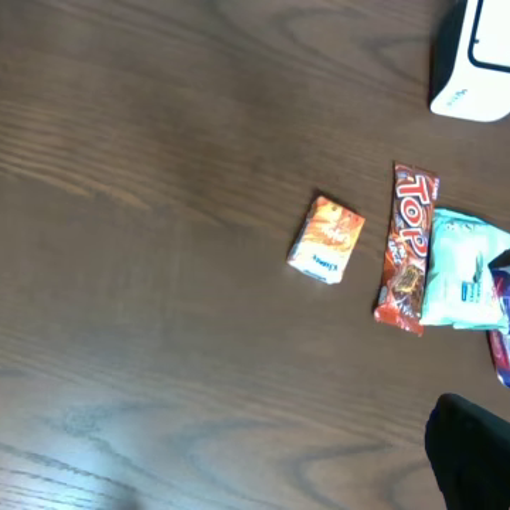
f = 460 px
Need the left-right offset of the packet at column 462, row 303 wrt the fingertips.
right by 25.2 cm
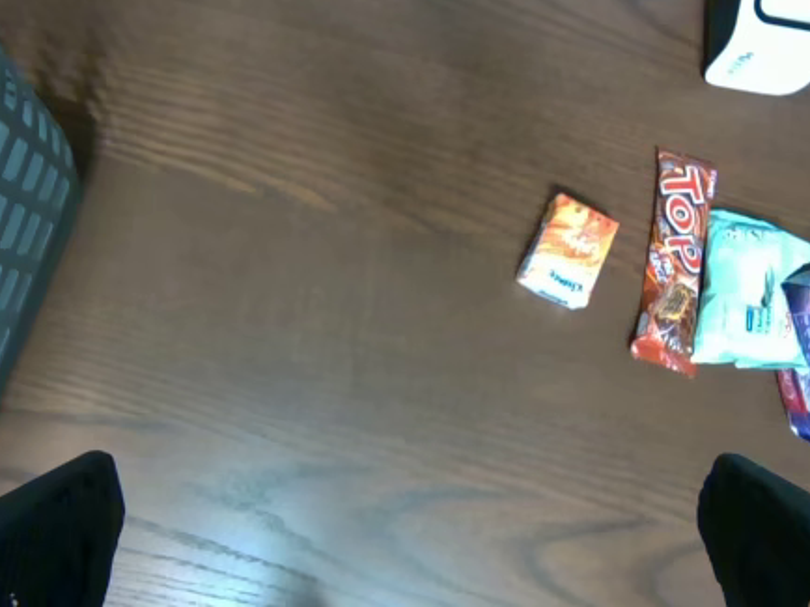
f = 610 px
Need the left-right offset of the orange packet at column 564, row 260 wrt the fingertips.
right by 11.7 cm
